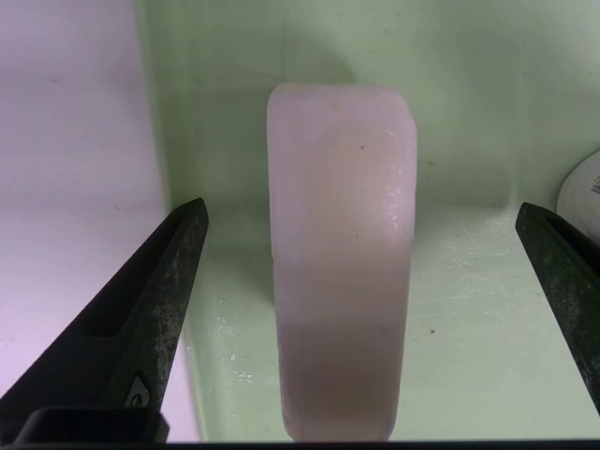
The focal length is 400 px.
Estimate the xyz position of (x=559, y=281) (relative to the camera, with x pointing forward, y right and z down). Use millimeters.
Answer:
(96, 65, 14)

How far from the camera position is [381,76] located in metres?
0.122

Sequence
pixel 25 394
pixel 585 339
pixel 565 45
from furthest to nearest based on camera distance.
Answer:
1. pixel 565 45
2. pixel 585 339
3. pixel 25 394

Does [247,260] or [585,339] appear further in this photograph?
[247,260]

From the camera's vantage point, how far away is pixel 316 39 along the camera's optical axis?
0.119 meters

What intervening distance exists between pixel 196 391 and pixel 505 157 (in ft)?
0.479

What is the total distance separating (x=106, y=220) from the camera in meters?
0.142

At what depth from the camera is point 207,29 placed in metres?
0.120

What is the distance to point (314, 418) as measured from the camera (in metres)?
0.092

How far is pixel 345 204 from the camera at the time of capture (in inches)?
2.99

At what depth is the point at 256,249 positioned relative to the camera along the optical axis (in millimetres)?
143

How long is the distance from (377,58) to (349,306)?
78 millimetres

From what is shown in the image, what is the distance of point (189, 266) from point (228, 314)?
0.045 meters

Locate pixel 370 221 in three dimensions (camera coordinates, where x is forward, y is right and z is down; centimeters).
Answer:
(7.7, 1.4, -0.1)

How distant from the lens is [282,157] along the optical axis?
0.077 meters

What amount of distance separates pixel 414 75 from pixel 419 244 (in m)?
0.056

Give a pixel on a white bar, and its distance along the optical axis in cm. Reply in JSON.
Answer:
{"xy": [343, 263], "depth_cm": 8.0}
